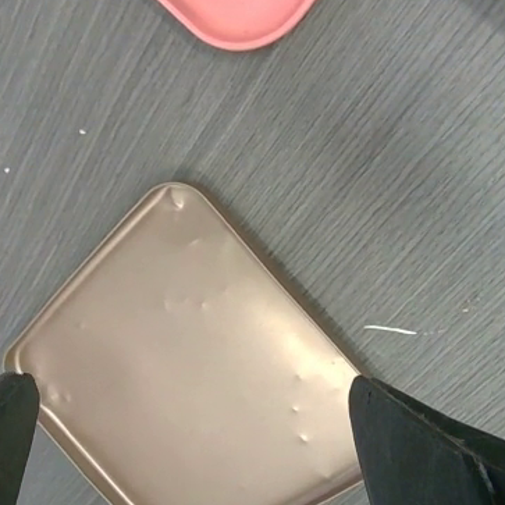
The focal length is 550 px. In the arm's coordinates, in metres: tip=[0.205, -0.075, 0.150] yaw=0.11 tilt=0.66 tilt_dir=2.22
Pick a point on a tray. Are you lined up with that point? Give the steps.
Tray: pixel (195, 390)
Going straight down, the gripper lands at: (296, 270)
Error right in the image ≈ -0.055 m
Error up in the image ≈ -0.075 m
Image right, in the arm's axes = (cos(yaw), sin(yaw)) = (cos(0.11), sin(0.11)) = (0.994, 0.110)
Image up, in the arm's axes = (-sin(yaw), cos(yaw)) = (-0.110, 0.994)
Move = error right × image right + error up × image up = -0.055 × (0.994, 0.110) + (-0.075) × (-0.110, 0.994) = (-0.046, -0.081) m
New position = tip + move = (0.205, -0.075) + (-0.046, -0.081) = (0.159, -0.156) m
Distance to move = √((-0.046)² + (-0.081)²) = 0.093 m
Lined up (within 0.02 m)? 0.093 ≥ 0.02, so no
